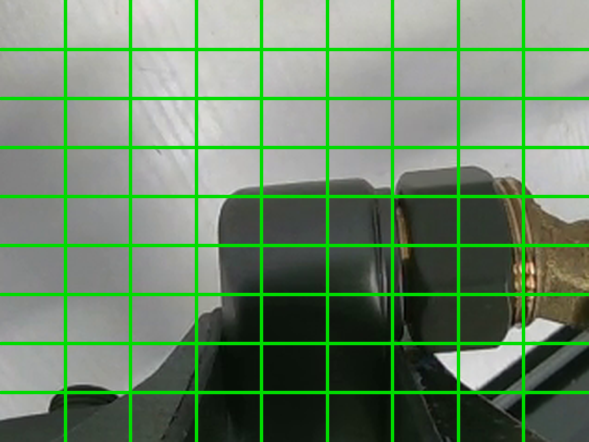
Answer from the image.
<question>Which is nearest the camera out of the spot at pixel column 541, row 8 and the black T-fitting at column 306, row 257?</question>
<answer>the black T-fitting at column 306, row 257</answer>
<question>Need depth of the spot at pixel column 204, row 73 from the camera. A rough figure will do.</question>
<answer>231 millimeters</answer>
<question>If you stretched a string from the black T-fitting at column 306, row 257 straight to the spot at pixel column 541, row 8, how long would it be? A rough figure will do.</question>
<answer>204 millimeters</answer>
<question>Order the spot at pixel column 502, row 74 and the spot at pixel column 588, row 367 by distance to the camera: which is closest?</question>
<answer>the spot at pixel column 502, row 74</answer>
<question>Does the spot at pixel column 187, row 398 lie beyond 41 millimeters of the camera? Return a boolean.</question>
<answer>true</answer>
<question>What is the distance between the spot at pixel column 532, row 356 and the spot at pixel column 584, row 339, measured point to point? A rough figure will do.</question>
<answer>37 millimeters</answer>
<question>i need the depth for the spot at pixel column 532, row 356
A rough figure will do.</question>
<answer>356 millimeters</answer>
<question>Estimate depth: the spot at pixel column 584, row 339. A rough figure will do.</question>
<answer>371 millimeters</answer>
